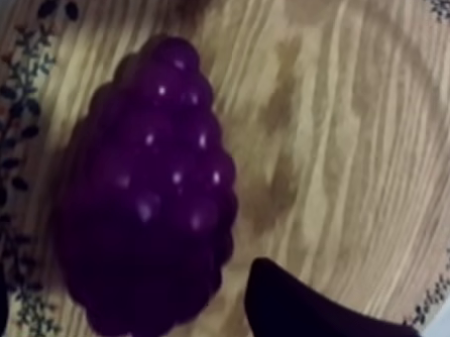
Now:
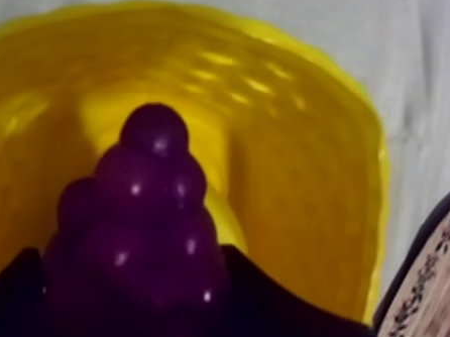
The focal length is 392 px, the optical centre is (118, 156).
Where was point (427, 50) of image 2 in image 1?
out of view
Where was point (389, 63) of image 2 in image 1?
out of view
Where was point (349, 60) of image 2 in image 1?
out of view
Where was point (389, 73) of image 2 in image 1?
out of view
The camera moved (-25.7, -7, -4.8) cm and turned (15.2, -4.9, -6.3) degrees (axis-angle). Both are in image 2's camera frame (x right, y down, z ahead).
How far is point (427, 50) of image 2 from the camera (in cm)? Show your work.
Same point in image 1: out of view, so can't triangulate
Depth by eye ≈ 24.8 cm
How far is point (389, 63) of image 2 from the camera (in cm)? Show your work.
Same point in image 1: out of view, so can't triangulate
Depth by eye ≈ 24.9 cm
